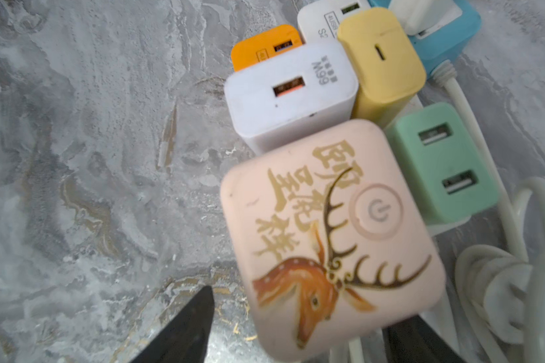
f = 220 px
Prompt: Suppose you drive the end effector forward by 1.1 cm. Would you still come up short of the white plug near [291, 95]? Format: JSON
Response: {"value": true}

